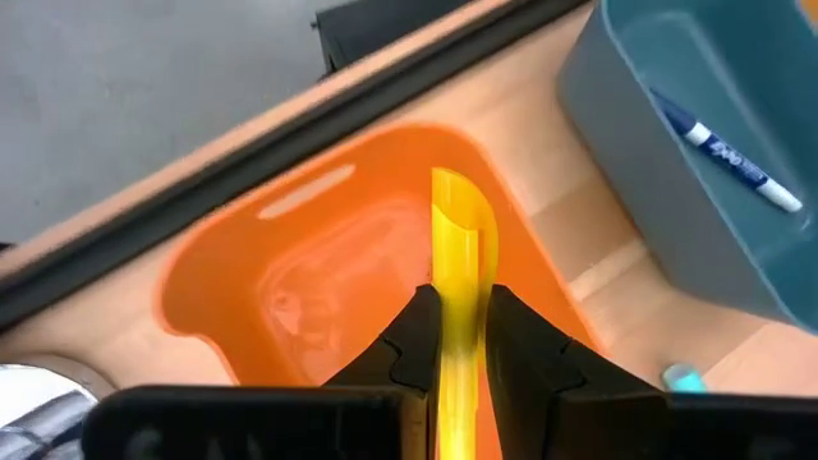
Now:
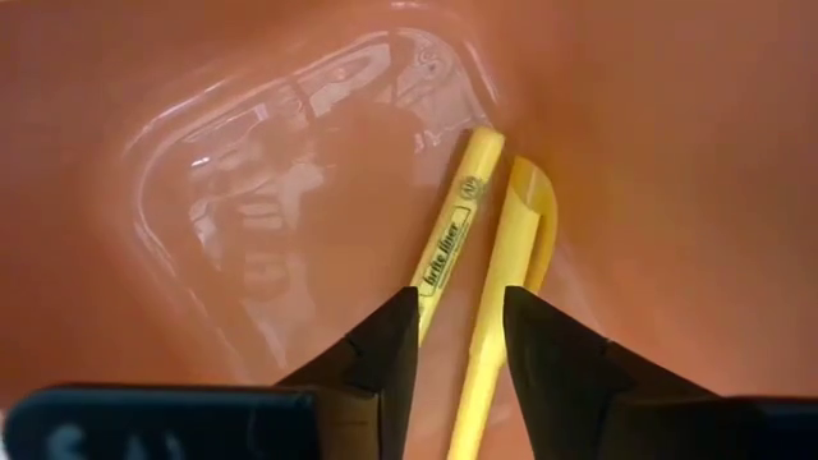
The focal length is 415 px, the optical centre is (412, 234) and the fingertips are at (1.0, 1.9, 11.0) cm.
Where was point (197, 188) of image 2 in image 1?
[294, 294]
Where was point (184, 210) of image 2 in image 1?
[287, 305]
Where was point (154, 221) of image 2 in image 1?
[273, 311]
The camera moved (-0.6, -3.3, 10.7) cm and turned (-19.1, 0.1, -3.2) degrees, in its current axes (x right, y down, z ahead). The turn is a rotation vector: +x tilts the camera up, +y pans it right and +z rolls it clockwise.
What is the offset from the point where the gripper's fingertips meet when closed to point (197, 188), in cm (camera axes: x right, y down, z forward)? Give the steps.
Same point in image 1: (294, 294)
Lens distortion: small
Without the rotation = (294, 294) rotated by (19.1, -0.1, 3.2) degrees = (293, 147)
Shift in x = 293 − 197 = 96 px
Pixels from centre = 293 − 412 = -119 px
Depth = (focal length × move right − pixels from centre × move ahead) ÷ shift = (415 × (-0.6) − (-119) × 10.7) ÷ 96 = (-249 − (-1273.3)) ÷ 96 = 1024.3 ÷ 96 = 10.7 cm
Right of the camera = (x − centre x) × depth ÷ focal length = (197 − 412) × 10.7 ÷ 415 = -5.5 cm
Down from the camera = (y − centre y) × depth ÷ focal length = (188 − 234) × 10.7 ÷ 415 = -1.2 cm
From the fingertips = (right, down, depth) − fingertips = (-5.5, -1.2, 10.7) − (1.0, 1.9, 11.0) = (-6.5, -3.1, -0.3) cm
If I closed now, would that point be between the fingertips? no
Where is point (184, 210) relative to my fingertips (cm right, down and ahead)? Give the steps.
Same point in image 1: (287, 305)
Lens distortion: small
Without the rotation = (287, 305) rotated by (19.1, -0.1, 3.2) degrees = (286, 158)
Shift in x = 286 − 184 = 102 px
Pixels from centre = 286 − 412 = -126 px
Depth = (focal length × move right − pixels from centre × move ahead) ÷ shift = (415 × (-0.6) − (-126) × 10.7) ÷ 102 = (-249 − (-1348.2)) ÷ 102 = 1099.2 ÷ 102 = 10.8 cm
Right of the camera = (x − centre x) × depth ÷ focal length = (184 − 412) × 10.8 ÷ 415 = -5.9 cm
Down from the camera = (y − centre y) × depth ÷ focal length = (210 − 234) × 10.8 ÷ 415 = -0.6 cm
From the fingertips = (right, down, depth) − fingertips = (-5.9, -0.6, 10.8) − (1.0, 1.9, 11.0) = (-6.9, -2.5, -0.2) cm
If I closed now, would that point be between the fingertips? no
